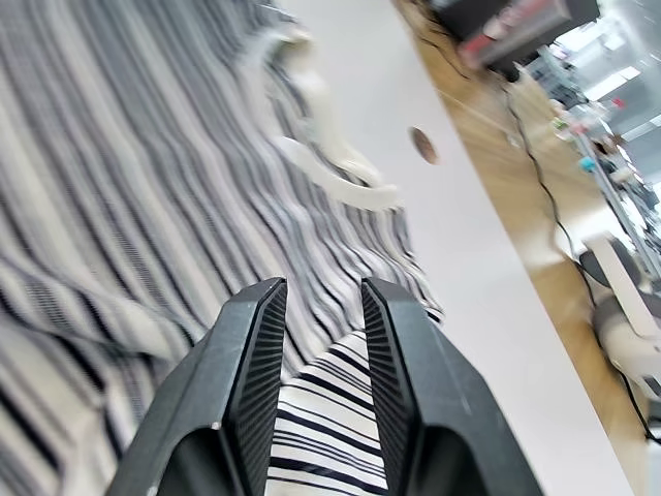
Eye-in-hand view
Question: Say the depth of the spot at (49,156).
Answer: 4.8 inches

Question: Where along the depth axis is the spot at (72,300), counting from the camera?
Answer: 4.2 inches

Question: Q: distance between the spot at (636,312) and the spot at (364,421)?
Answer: 21.2 inches

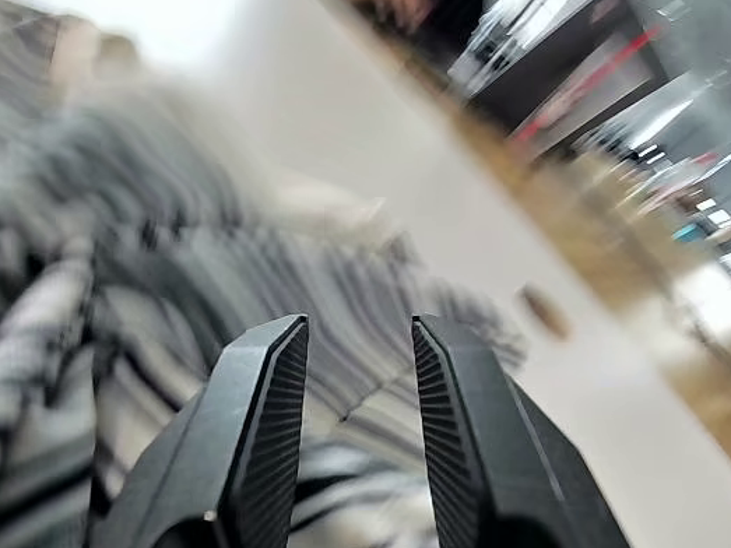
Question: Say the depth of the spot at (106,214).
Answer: 5.5 inches

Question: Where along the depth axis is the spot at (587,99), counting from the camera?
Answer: 26.1 inches

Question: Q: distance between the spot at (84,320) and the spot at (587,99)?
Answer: 29.2 inches

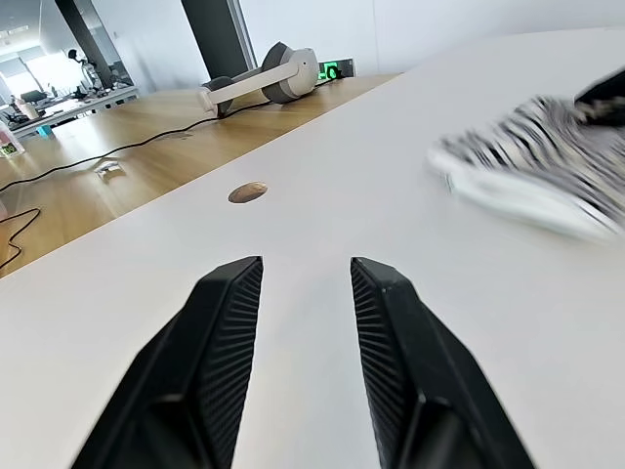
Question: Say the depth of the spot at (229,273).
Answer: 3.1 inches

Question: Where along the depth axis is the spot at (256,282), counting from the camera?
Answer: 3.5 inches

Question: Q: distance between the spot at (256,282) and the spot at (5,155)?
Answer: 54.5 inches

